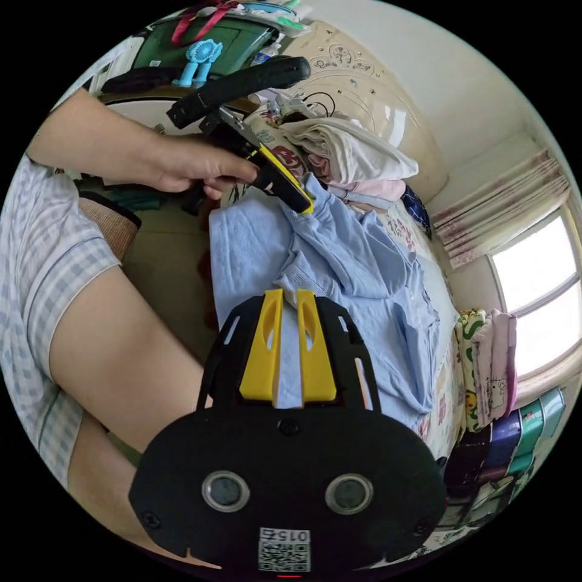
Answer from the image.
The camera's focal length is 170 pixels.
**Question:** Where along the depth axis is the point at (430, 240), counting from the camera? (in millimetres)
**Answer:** It's about 1539mm away.

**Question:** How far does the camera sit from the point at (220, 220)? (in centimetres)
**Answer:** The point at (220, 220) sits about 20.7cm away.

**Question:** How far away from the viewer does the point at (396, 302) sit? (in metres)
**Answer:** Its depth is about 0.381m.

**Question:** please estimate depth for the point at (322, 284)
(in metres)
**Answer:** Roughly 0.246m from the viewpoint.

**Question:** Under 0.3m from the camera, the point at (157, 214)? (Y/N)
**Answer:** N

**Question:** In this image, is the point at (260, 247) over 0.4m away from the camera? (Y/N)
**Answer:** N

